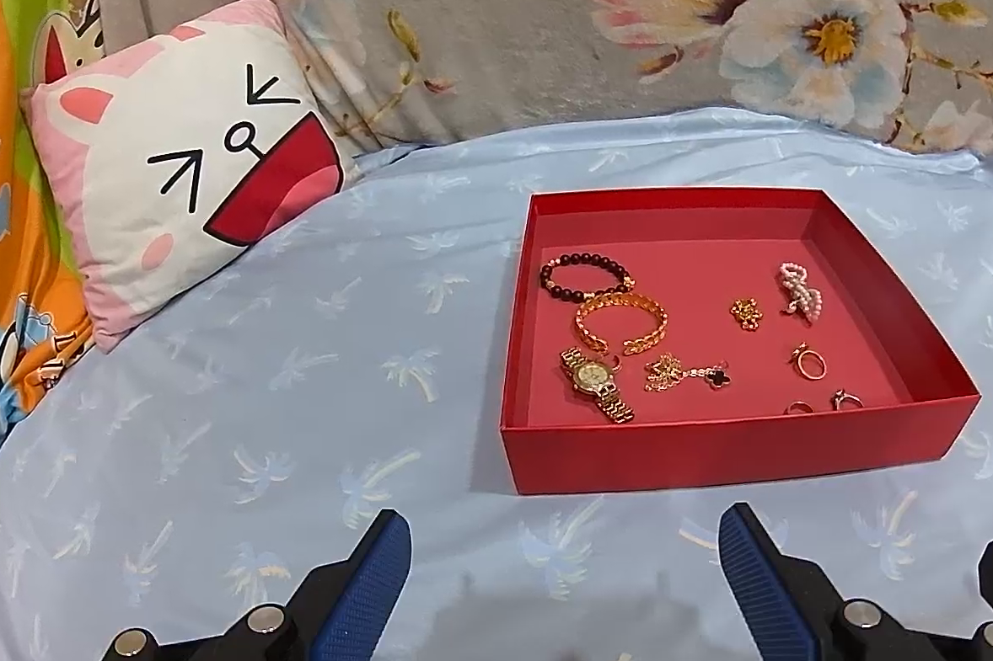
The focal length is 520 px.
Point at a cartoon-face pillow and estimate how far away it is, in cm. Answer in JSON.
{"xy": [188, 143], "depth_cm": 38.8}
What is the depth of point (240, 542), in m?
0.229
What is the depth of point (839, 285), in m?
0.351
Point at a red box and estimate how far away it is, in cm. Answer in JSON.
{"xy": [698, 250], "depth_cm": 39.6}
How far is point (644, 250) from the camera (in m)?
0.400
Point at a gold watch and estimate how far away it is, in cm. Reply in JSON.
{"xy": [586, 371], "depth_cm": 28.6}
